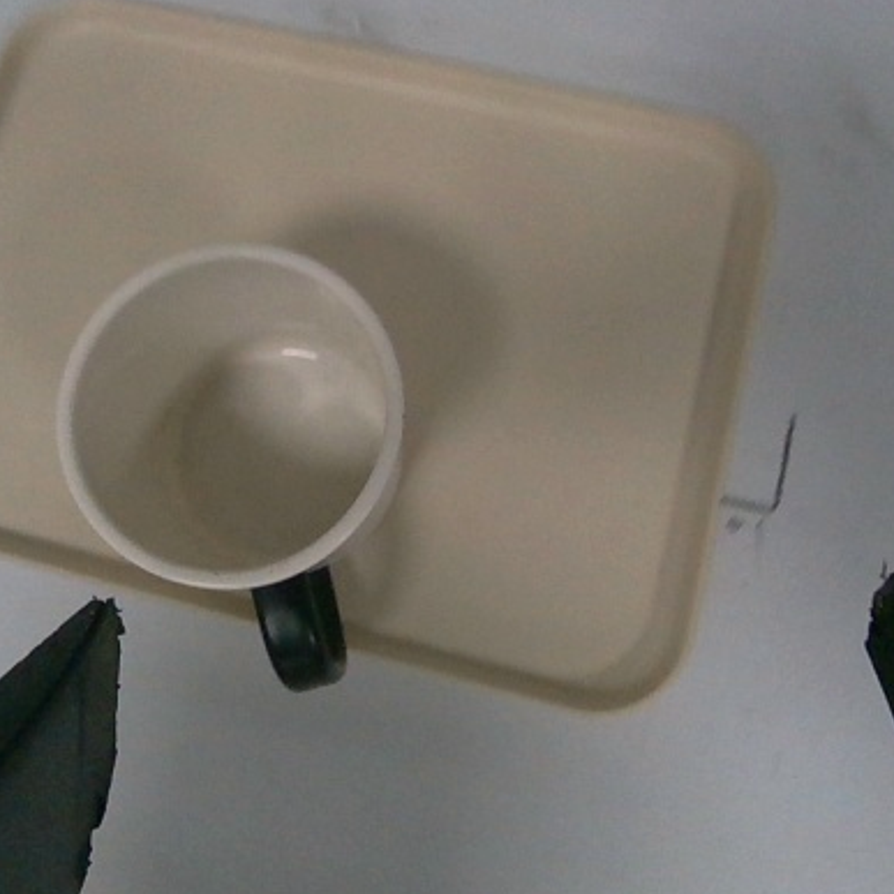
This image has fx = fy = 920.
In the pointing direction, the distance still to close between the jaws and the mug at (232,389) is twenty-two centimetres.
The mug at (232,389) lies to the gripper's left.
